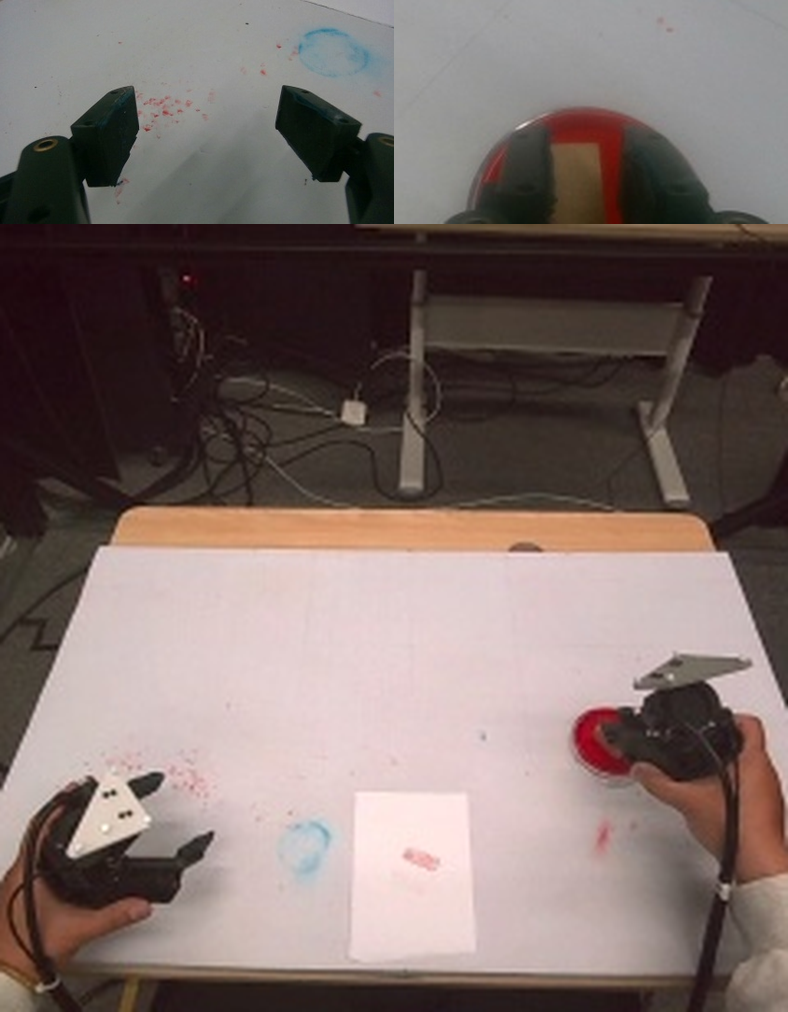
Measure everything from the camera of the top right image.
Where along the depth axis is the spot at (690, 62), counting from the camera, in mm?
188 millimetres
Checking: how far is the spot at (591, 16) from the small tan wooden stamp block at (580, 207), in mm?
119 millimetres
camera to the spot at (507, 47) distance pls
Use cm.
17.7 centimetres
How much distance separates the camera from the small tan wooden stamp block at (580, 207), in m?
0.092 metres
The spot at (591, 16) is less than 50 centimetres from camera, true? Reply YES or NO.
YES
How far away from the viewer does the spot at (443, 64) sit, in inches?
6.6 inches
